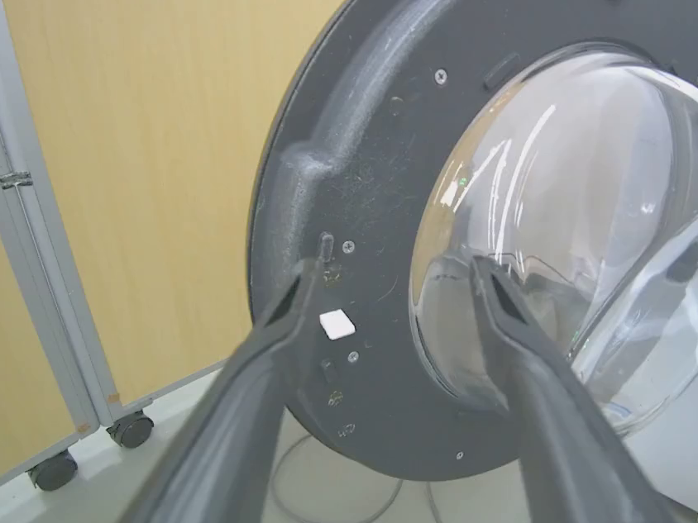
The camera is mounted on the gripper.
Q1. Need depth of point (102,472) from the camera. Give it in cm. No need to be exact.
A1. Roughly 75 cm

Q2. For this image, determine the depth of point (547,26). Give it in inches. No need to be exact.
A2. Roughly 9 in

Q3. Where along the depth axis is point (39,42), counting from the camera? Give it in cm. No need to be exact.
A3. Roughly 53 cm

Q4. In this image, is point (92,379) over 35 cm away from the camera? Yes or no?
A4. Yes

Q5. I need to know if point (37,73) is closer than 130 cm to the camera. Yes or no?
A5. Yes

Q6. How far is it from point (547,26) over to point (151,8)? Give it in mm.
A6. Roughly 579 mm

